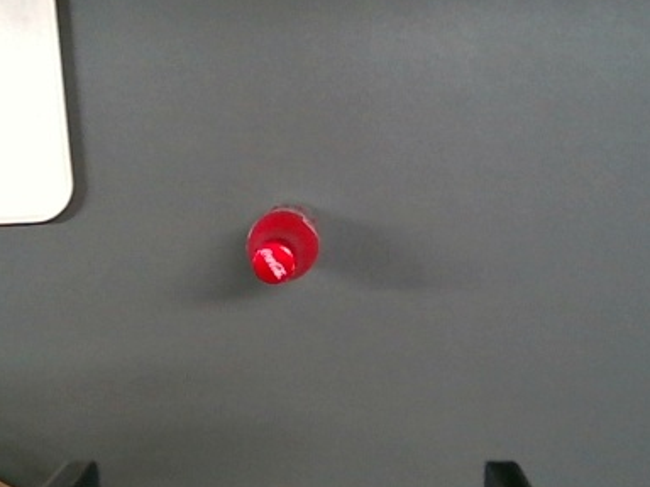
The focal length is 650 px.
If I'm looking through this camera, how far away is the surface at (234, 393) in cm?
About 61.0 centimetres

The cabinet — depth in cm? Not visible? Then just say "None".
None

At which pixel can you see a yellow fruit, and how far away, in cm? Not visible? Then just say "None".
None

Can you tell how far the red bottle is from the camera in cm? Not visible? Then just say "None".
About 41.5 centimetres

Is it the surface at (258, 237) or the surface at (349, 144) that's farther from the camera?
The surface at (349, 144)

